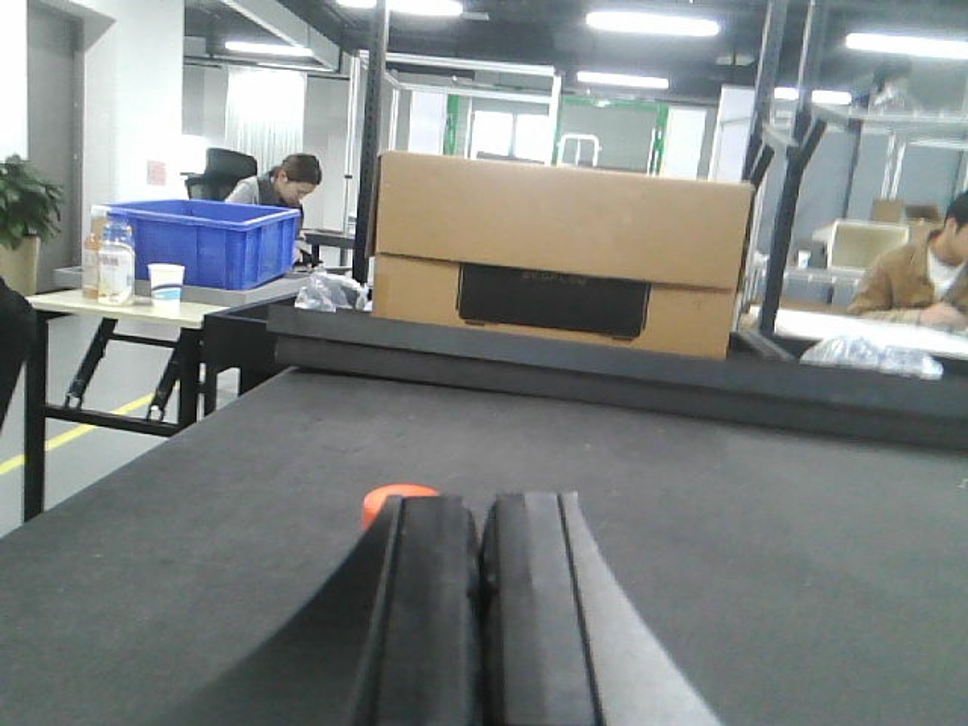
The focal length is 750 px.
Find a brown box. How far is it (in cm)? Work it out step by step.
Location: (560, 238)
Edges: (376, 236), (739, 272)
Size in pixels = sqrt((739 - 376)**2 + (272 - 236)**2) = 365 px
Actual size ~ 46.1 cm
Distance from the camera = focal length * actual size / size in pixels = 750 * 46.1 / 365 = 94.7 cm
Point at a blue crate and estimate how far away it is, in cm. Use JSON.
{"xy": [230, 245], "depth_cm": 157.8}
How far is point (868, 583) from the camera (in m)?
0.553
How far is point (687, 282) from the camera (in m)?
0.941
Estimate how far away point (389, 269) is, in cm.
96.7
